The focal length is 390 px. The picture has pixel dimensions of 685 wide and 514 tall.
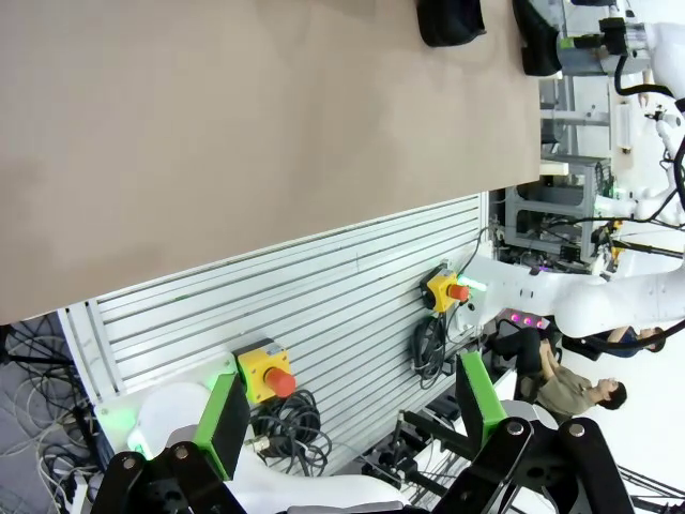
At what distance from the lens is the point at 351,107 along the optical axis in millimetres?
495

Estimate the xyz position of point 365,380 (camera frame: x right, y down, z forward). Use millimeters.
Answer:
(49, 263, 849)

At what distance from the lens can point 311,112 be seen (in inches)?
17.93

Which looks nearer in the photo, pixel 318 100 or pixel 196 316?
pixel 318 100

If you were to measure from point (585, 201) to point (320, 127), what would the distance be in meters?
2.387

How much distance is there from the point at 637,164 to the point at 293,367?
3.332 metres

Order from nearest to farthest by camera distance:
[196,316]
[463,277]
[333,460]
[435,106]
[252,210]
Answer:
[252,210] → [196,316] → [435,106] → [333,460] → [463,277]

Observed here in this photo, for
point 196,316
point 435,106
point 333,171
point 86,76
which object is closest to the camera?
point 86,76

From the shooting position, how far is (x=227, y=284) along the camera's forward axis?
1.898ft

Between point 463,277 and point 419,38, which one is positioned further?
point 463,277

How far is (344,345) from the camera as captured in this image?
2.565ft

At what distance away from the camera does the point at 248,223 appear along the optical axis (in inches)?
16.95

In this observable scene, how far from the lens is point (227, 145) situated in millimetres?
392

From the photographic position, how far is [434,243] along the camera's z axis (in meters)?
0.919

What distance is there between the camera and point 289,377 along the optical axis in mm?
576

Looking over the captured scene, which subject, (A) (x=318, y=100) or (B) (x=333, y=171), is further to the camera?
(B) (x=333, y=171)

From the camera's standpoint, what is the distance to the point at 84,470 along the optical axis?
1053 mm

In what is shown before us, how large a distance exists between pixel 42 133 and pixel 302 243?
455mm

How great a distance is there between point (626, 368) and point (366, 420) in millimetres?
3227

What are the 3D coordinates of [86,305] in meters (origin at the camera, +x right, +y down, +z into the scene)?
(-0.342, 0.056, 0.435)

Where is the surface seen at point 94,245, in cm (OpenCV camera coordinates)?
(-23.7, -1.7, 31.8)

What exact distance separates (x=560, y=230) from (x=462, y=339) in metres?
1.961

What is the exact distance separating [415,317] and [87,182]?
0.781 meters
